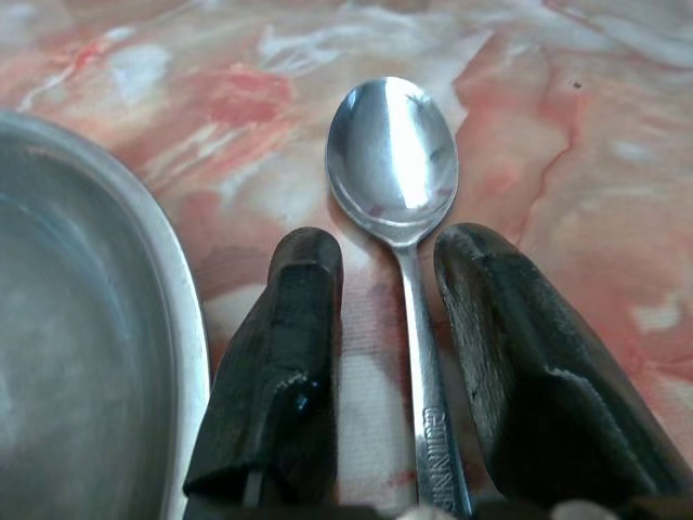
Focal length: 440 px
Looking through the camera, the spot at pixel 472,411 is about 7.6 cm away.
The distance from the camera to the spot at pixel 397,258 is 11.0 cm.
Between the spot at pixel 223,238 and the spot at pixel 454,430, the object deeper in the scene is the spot at pixel 223,238.
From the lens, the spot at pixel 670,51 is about 18.6 cm away.
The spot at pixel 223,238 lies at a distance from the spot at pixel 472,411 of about 8.5 cm.
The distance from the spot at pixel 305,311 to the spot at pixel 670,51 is 21.2 cm.
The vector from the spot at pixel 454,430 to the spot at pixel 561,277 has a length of 5.4 cm.
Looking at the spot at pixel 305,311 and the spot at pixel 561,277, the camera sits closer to the spot at pixel 305,311.
